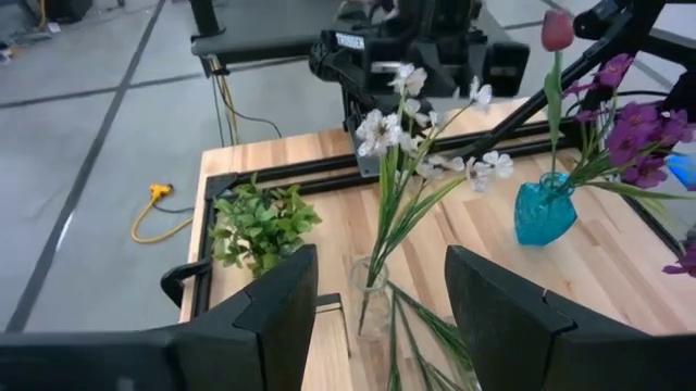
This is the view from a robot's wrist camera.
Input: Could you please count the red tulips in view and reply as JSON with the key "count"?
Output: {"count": 1}
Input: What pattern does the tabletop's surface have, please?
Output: Wood grain in strips of varying tones
Input: I want to know how far the point at <497, 219> is from the camera.
Output: Estimated at 61.0 centimetres.
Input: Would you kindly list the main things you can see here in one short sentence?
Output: I can see artificial-looking flowers, vases, a leafy green plant, a wooden table, a yellow cable and black robot parts.
Input: I want to know how far the point at <39, 175> is from the camera.
Output: Depth: 210.9 centimetres.
Input: By how much does the camera's distance to the point at <71, 101> exceed its distance to the teal vase at <545, 212>?
Output: Looks like 212.8 centimetres.
